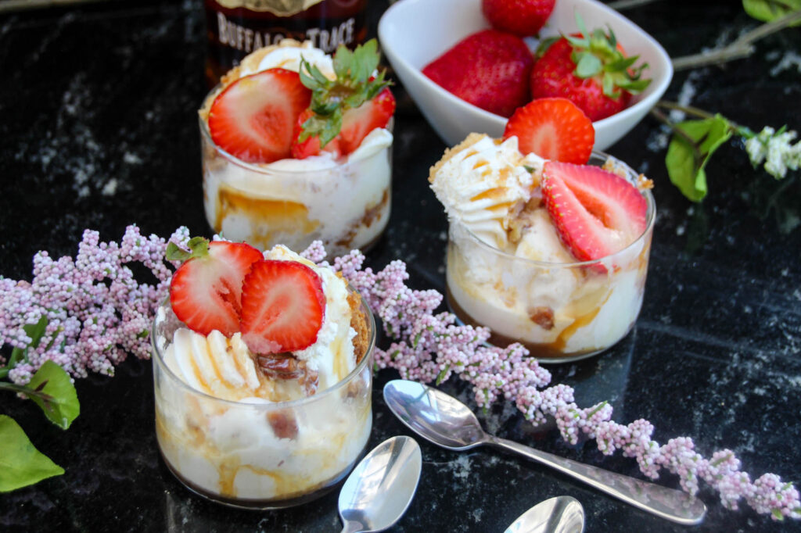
- Can you estimate how wide the glass dessert cup at pixel 260,433 actually is?
- Just about 8.1 centimetres.
- Can you estimate how wide the layered dessert parfait at pixel 260,376 actually is?
- Just about 7.4 centimetres.
- Can you estimate how wide the whole strawberry at pixel 588,73 actually is?
- Just about 3.7 centimetres.
- Can you estimate how wide the sliced strawberry at pixel 592,209 actually is?
- Just about 3.4 centimetres.
